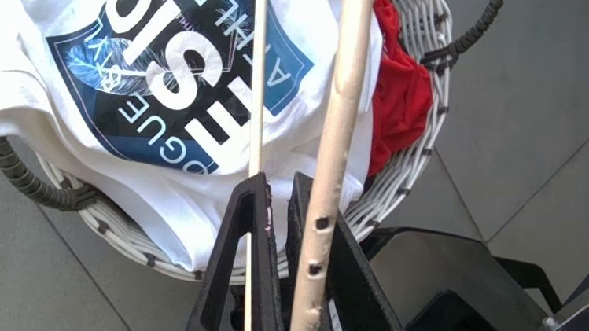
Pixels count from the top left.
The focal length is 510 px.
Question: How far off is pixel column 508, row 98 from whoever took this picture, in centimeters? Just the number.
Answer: 104.9

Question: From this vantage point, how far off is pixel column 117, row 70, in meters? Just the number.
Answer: 0.307

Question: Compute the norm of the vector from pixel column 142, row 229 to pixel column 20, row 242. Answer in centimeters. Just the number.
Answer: 31.8

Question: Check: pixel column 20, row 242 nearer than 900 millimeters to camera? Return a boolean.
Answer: True

